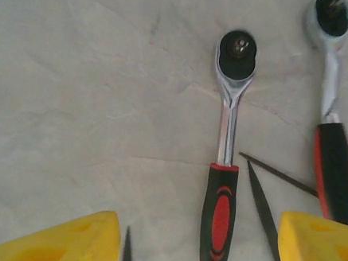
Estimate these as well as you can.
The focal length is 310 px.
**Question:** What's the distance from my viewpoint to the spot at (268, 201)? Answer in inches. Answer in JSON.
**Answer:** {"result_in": 7.9}

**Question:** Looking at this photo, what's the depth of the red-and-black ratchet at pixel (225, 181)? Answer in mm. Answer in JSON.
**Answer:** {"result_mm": 182}

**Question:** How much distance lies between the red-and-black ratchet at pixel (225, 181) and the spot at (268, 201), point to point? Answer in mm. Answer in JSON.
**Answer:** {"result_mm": 39}

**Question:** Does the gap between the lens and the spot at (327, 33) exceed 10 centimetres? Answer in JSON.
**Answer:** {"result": true}

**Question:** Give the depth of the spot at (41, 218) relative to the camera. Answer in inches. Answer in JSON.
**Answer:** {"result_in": 7.8}

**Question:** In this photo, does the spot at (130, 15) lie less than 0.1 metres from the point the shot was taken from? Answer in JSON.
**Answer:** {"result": false}

